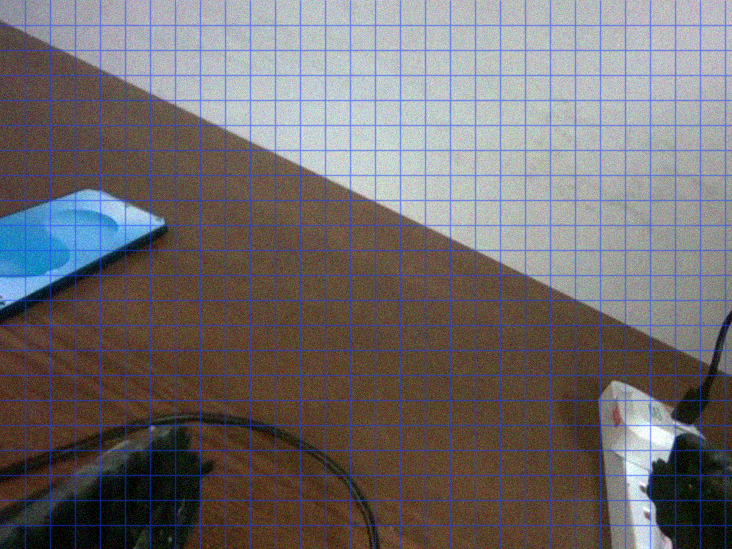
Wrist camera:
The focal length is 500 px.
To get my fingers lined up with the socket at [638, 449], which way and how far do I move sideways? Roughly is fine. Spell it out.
fifteen centimetres to the right
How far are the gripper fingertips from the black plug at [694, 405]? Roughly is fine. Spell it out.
thirty-four centimetres
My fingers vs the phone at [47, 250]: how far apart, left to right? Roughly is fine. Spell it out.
twenty-six centimetres to the left
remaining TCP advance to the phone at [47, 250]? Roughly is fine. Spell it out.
twenty-three centimetres
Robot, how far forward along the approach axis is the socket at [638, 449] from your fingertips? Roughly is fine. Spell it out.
twenty centimetres
